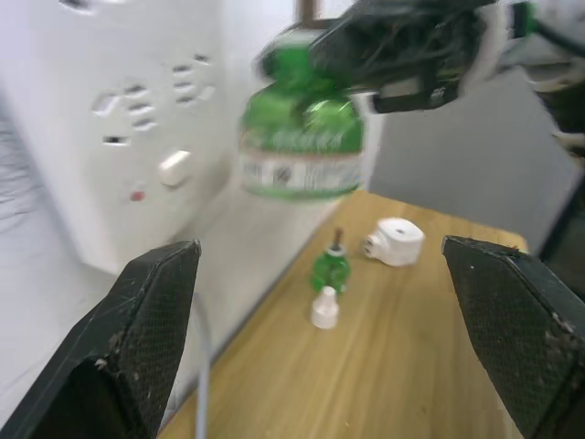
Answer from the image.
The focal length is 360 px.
how far away is the spot at [61, 104] from the spot at [511, 348]
1) 131 millimetres
2) 215 millimetres
1)
Hey, which is nearer the camera, the spot at [357, 57] or the spot at [511, 348]?
1) the spot at [511, 348]
2) the spot at [357, 57]
1)
Tell me: the spot at [127, 160] or the spot at [549, 298], which is nearer the camera?
1) the spot at [127, 160]
2) the spot at [549, 298]
2)
Camera distance of the spot at [285, 301]?
1) 178 millimetres
2) 268 millimetres
3) 404 millimetres
3)
How far into the scene is the spot at [147, 358], counting from the camera?
1) 35 millimetres
2) 68 millimetres
3) 18 millimetres
2)
The spot at [61, 104] — depth?
1) 106 millimetres
2) 182 millimetres
1)
In three-dimensional space, how far apart are the spot at [127, 160] and the spot at [147, 358]?
1) 144 millimetres
2) 86 millimetres
3) 240 millimetres
2)
